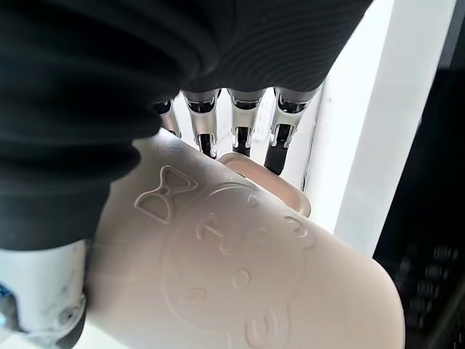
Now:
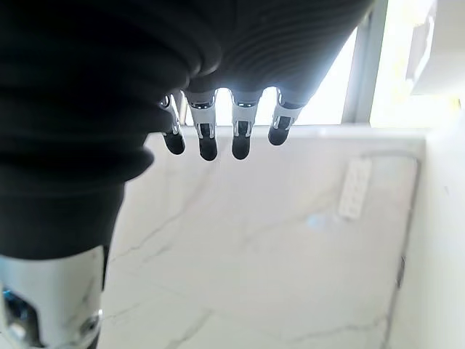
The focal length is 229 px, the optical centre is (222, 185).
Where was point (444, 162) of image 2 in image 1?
hidden
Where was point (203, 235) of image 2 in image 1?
hidden
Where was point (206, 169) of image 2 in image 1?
hidden
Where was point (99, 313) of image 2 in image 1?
on the gripper
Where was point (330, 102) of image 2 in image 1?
out of view
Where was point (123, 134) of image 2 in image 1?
on the gripper
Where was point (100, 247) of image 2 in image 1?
on the gripper
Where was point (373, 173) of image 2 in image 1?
hidden
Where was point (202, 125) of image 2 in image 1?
on the gripper
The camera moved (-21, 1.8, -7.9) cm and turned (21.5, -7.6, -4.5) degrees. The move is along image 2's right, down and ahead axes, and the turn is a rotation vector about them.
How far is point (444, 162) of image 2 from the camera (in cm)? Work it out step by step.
Match in image 1: hidden, so can't triangulate
Depth by eye ~ 43.4 cm
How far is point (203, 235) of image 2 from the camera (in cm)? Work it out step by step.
Match in image 1: hidden, so can't triangulate
Depth by eye ~ 97.7 cm
